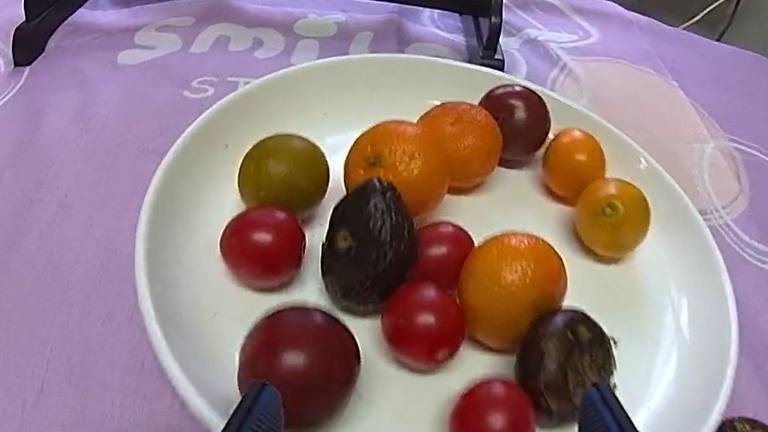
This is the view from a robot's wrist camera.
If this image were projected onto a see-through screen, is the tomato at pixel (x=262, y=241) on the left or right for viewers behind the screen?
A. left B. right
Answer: B
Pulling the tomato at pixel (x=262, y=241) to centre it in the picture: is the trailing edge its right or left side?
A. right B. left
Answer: B
